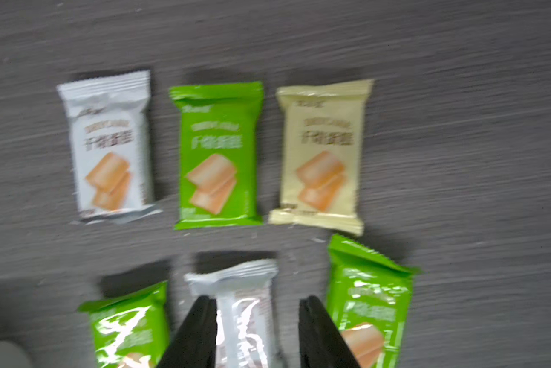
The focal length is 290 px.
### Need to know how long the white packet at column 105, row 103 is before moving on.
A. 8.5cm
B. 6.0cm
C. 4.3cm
A.

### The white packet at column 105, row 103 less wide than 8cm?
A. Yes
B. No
A.

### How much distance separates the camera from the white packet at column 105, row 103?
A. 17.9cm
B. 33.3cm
A.

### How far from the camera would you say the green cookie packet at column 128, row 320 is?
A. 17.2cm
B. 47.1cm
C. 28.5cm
A.

